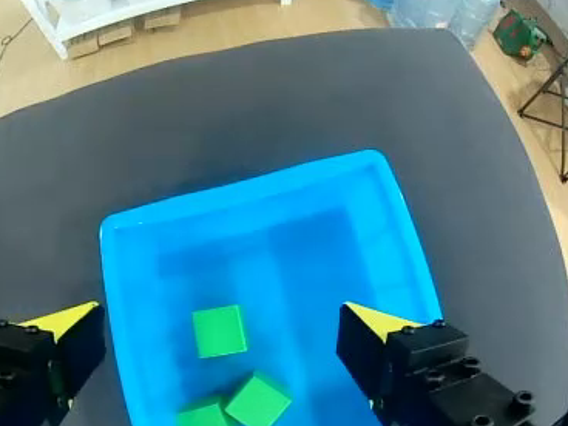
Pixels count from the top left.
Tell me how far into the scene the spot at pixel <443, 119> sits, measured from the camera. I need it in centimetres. 27.9 cm
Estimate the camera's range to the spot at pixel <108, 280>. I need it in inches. 6.1 in
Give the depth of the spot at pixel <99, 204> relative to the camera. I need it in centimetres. 24.0 cm
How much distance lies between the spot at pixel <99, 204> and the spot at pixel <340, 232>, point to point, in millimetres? 194 mm
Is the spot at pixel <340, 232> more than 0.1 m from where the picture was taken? yes
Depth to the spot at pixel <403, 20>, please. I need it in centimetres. 117.5 cm
